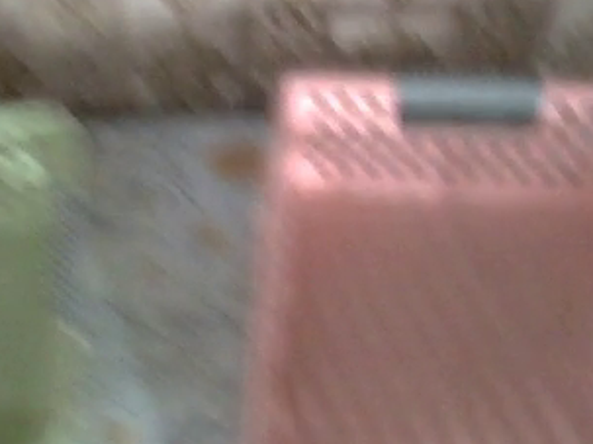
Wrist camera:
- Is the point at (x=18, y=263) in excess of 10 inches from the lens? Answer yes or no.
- Yes.
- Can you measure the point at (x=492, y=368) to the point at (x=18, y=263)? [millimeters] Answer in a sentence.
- The Euclidean distance from the point at (x=492, y=368) to the point at (x=18, y=263) measures 265 millimeters.
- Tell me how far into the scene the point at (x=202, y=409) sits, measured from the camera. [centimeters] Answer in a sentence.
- The point at (x=202, y=409) appears at a camera distance of 38.6 centimeters.
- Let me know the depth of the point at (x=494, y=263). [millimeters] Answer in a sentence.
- Relative to the camera, the point at (x=494, y=263) sits at a depth of 445 millimeters.
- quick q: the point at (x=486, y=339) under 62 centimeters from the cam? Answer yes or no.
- Yes.
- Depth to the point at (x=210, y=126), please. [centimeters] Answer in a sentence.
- Seen from the camera, the point at (x=210, y=126) lies at a depth of 52.4 centimeters.
